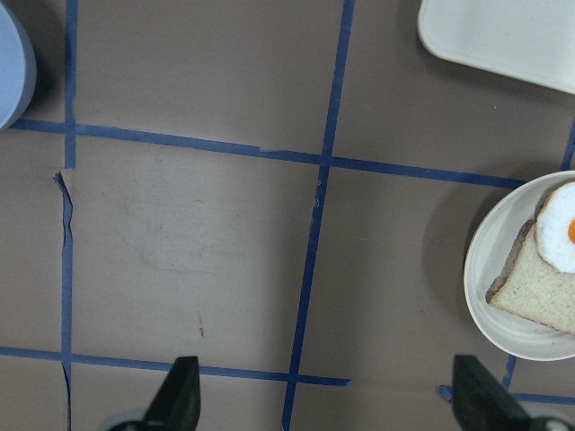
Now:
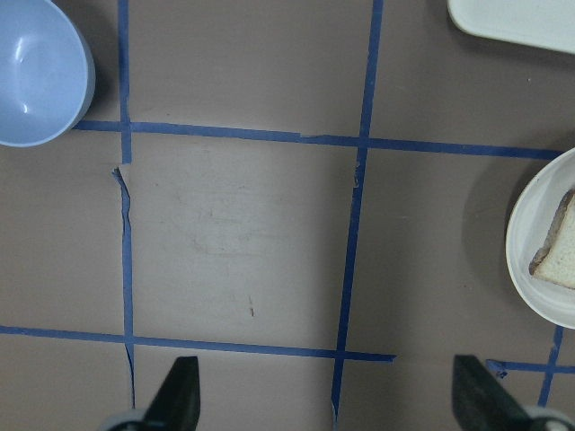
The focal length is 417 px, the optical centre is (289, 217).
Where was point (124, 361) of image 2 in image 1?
[60, 380]
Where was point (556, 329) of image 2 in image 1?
[509, 357]
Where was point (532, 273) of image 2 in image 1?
[488, 301]
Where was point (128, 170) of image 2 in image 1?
[71, 175]
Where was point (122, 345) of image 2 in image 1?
[58, 363]
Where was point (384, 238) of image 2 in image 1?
[342, 260]
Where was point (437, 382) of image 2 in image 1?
[390, 407]
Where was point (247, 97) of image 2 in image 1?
[205, 106]
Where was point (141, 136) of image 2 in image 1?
[87, 140]
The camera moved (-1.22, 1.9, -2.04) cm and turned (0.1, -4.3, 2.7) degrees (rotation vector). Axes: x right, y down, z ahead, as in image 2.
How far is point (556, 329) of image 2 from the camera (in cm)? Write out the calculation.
Match in image 1: (509, 357)
Lens distortion: small
Without the rotation = (509, 357) rotated by (-0.1, 4.3, -2.7) degrees = (558, 352)
Disparity in y = 352 - 329 = 23 px
Pixels from centre = 352 - 217 = 135 px
Depth = (focal length * move down - pixels from centre * move ahead) / disparity = (417 * 1.9 - 135 * (-2.04)) / 23 = (792.3 - (-275.4)) / 23 = 1067.7 / 23 = 46.4 cm
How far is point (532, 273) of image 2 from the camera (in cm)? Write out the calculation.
Match in image 1: (488, 301)
Lens distortion: small
Without the rotation = (488, 301) rotated by (-0.1, 4.3, -2.7) degrees = (532, 295)
Disparity in y = 295 - 273 = 22 px
Pixels from centre = 295 - 217 = 78 px
Depth = (focal length * move down - pixels from centre * move ahead) / disparity = (417 * 1.9 - 78 * (-2.04)) / 22 = (792.3 - (-159.12)) / 22 = 951.42 / 22 = 43.2 cm
